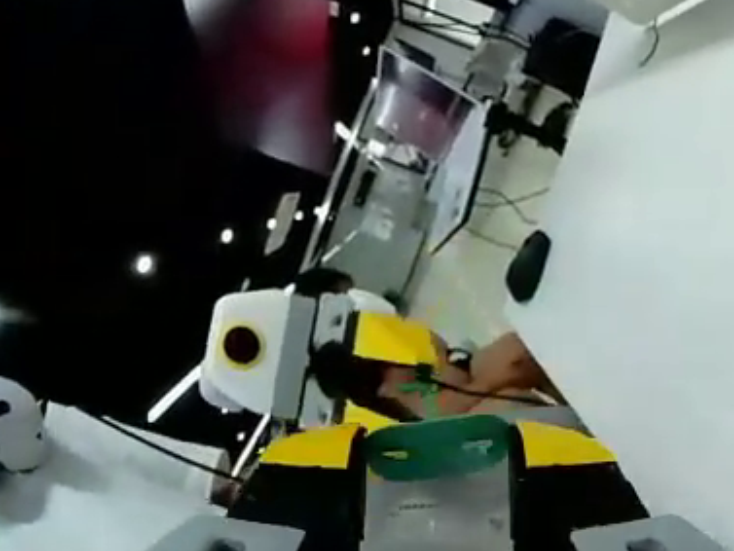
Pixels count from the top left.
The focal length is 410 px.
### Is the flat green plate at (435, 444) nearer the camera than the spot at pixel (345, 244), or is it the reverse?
flat green plate at (435, 444)

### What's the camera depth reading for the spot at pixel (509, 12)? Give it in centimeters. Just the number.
217.8

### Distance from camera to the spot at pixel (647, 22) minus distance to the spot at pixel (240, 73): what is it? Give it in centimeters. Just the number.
-47.4

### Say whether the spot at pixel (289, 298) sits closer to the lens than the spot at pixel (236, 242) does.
Yes.

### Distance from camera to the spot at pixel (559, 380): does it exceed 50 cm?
No.

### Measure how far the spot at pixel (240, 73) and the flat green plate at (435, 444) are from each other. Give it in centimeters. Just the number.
90.1

